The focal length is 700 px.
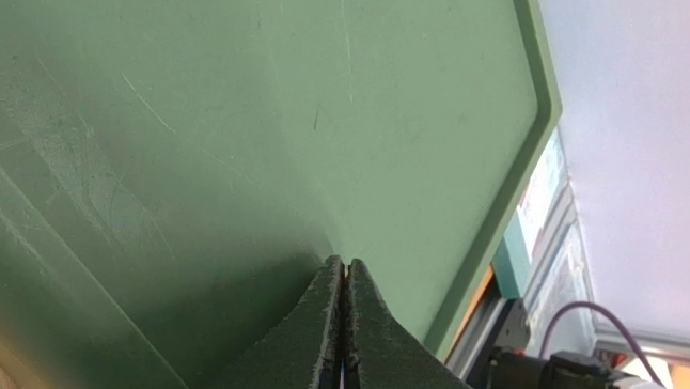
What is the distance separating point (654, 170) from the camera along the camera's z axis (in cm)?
79.9

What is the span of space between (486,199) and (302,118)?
0.088 m

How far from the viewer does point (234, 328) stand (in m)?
0.121

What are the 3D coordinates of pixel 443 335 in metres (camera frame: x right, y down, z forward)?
(0.026, 0.036, 0.180)

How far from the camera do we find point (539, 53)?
0.743 ft

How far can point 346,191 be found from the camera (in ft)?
0.487

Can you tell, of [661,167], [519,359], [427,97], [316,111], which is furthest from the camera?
[661,167]

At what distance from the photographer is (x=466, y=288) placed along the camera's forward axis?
7.44 inches

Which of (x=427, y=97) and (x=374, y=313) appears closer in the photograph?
(x=374, y=313)

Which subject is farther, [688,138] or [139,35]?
[688,138]

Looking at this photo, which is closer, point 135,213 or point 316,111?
point 135,213

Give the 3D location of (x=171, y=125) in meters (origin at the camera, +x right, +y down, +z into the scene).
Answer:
(-0.027, -0.011, 0.109)

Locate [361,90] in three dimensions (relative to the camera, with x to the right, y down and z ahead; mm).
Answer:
(4, -23, 152)

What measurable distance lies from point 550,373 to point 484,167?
0.520 metres

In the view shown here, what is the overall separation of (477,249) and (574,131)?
674 mm

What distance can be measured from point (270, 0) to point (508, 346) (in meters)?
0.684

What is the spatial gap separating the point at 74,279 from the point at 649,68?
29.21 inches

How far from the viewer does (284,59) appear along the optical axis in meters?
0.130

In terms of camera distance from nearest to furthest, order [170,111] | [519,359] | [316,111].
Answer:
[170,111]
[316,111]
[519,359]

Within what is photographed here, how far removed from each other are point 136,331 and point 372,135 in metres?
0.073

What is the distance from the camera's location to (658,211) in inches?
32.80

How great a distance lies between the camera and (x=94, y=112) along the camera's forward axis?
3.82 inches

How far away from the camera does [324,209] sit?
0.142 meters
